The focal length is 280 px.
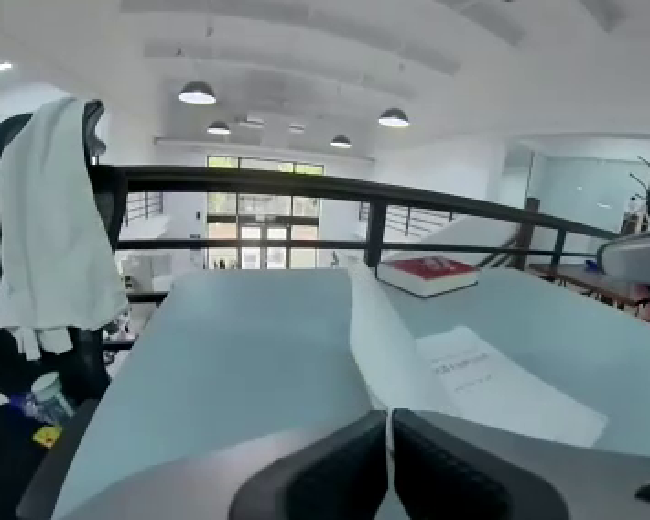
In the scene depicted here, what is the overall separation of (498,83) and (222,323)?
17.166ft

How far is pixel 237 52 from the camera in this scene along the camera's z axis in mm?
4412

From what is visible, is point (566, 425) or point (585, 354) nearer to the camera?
point (566, 425)

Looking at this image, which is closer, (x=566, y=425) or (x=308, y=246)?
(x=566, y=425)

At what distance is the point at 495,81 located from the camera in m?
3.601

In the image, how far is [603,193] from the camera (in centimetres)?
315.0

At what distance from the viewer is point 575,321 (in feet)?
1.549

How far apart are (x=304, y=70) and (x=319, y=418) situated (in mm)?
5985

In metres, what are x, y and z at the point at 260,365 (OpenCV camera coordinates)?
(-0.085, 0.132, 0.342)

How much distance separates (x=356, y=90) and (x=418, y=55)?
174.9cm

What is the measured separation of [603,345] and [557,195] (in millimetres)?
5388

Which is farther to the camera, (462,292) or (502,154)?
(502,154)

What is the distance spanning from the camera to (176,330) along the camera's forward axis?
1.360ft

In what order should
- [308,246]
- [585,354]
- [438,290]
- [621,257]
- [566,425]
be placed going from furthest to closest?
1. [308,246]
2. [438,290]
3. [585,354]
4. [566,425]
5. [621,257]

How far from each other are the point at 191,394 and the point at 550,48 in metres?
5.126

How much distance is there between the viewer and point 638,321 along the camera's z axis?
46.2 cm

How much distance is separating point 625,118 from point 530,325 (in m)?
3.893

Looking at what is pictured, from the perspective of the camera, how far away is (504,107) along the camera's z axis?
11.664 feet

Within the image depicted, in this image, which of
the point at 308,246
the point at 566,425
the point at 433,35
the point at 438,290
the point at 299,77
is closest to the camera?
the point at 566,425

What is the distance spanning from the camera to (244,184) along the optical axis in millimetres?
837

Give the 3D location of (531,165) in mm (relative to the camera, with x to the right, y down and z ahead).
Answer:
(3843, -1928, 4211)

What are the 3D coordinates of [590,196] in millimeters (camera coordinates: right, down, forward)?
(4508, -1241, 3370)

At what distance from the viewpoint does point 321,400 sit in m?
0.281
